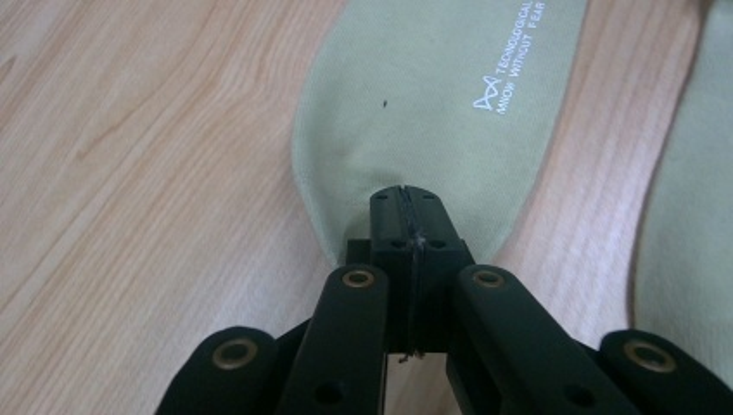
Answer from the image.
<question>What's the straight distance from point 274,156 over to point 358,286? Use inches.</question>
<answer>2.8</answer>
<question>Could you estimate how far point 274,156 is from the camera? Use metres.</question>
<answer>0.126</answer>
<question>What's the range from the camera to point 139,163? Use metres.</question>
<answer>0.132</answer>
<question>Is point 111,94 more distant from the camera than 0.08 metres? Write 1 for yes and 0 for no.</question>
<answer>1</answer>
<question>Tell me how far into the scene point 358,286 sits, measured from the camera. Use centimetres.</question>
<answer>6.9</answer>
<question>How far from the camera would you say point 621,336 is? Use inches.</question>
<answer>2.3</answer>
